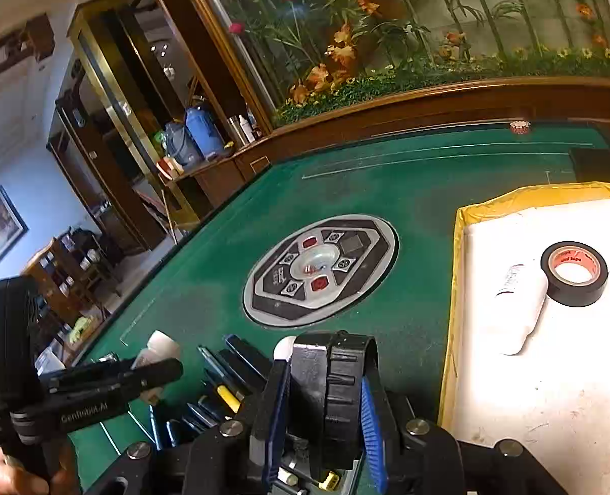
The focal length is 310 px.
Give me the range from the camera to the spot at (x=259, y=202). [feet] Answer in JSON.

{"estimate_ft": 2.1}

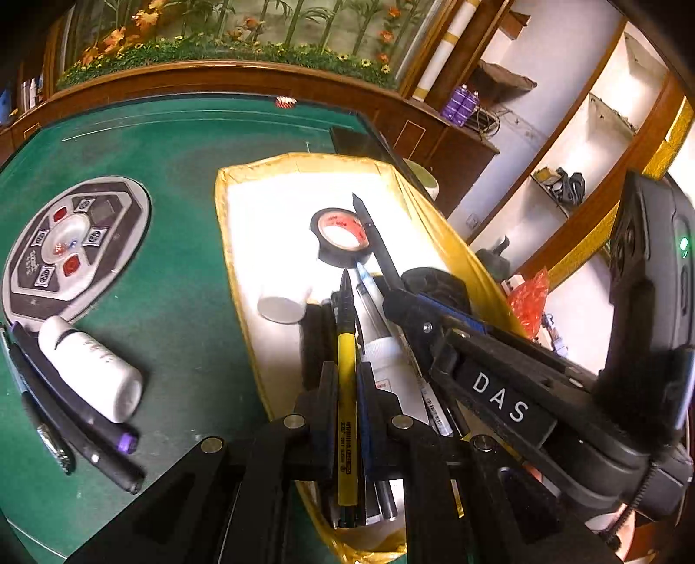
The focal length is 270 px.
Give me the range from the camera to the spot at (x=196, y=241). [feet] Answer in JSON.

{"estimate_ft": 0.6}

